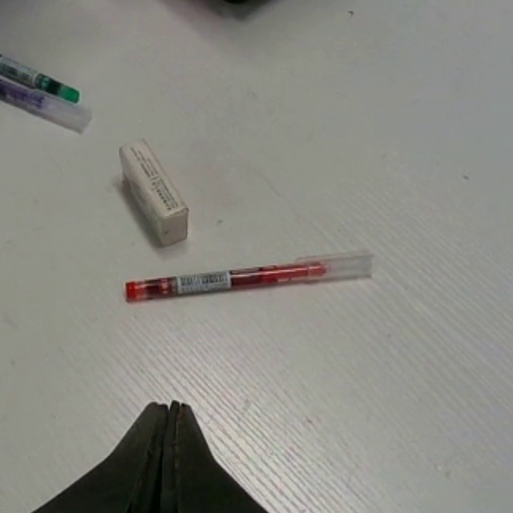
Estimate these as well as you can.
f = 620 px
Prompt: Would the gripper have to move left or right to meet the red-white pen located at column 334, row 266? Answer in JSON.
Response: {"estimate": "right"}

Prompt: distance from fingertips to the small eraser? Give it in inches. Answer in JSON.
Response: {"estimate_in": 8.6}

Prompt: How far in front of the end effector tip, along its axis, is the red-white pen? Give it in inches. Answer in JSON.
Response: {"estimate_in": 7.1}

